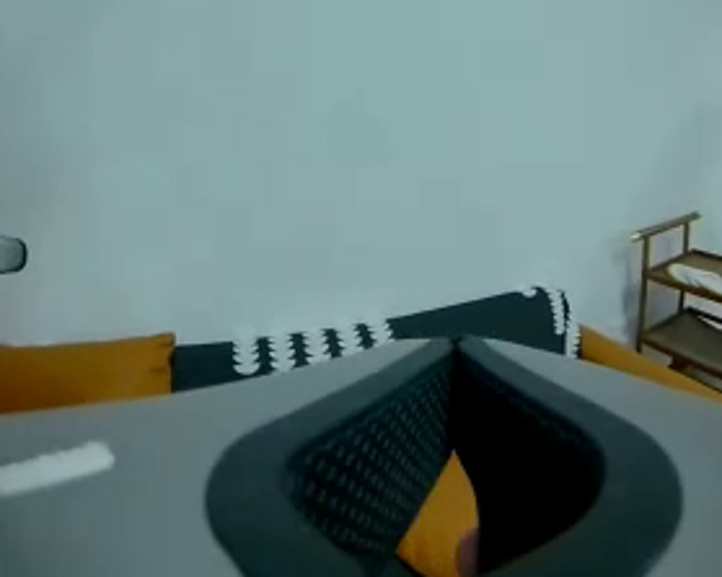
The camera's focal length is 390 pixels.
The spot at (122, 120) has a depth from the camera of 60.7 cm.
distance from the spot at (568, 223) to the spot at (208, 363) is roughly 88.8 cm
Between the spot at (627, 272) and the spot at (234, 138), the distance is 117.2 cm.
The vector from the spot at (301, 91) to the spot at (122, 120) has a length of 31.6 cm.
Looking through the camera, the spot at (627, 272) is about 108.3 cm away.
